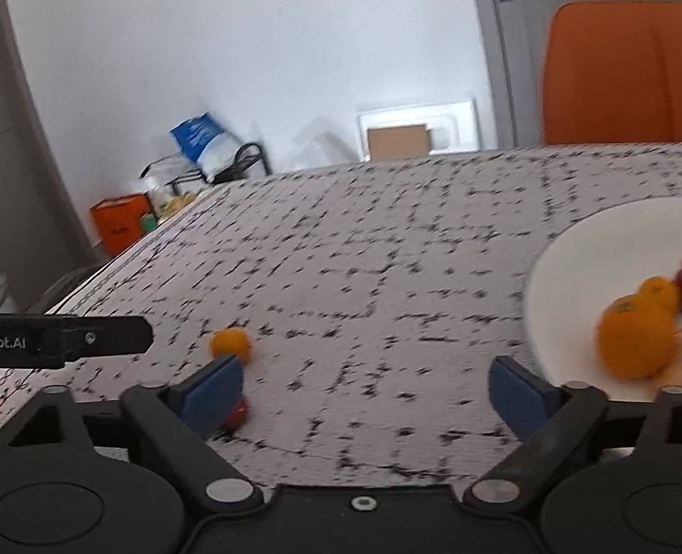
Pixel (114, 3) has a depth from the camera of 168 centimeters.
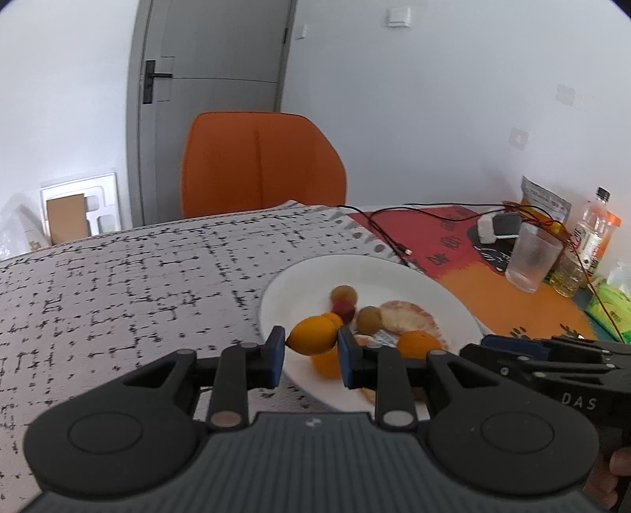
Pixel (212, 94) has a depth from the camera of 123 centimeters.
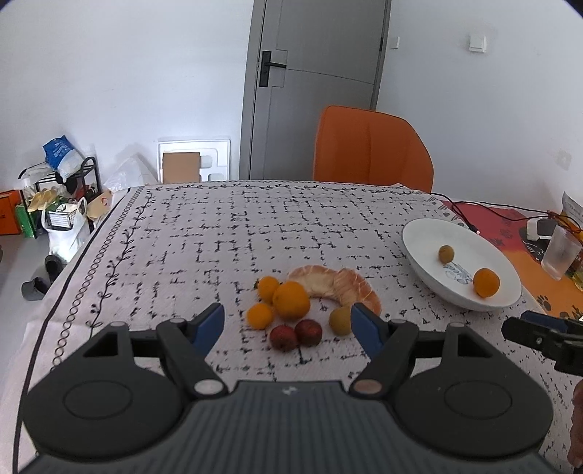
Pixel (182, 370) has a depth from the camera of 7 centimeters.
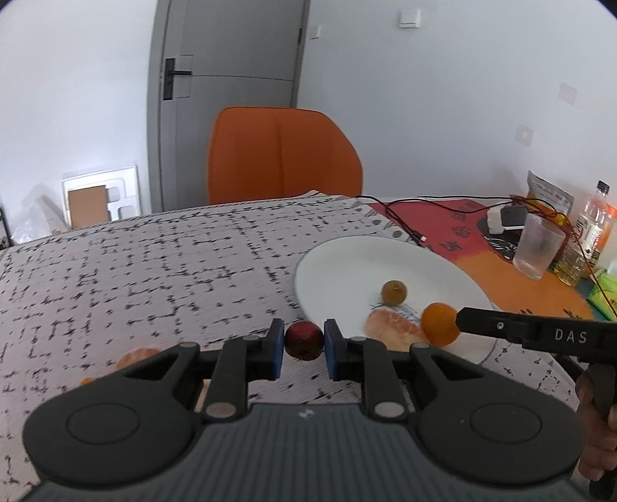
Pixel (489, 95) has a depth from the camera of 60 centimeters.
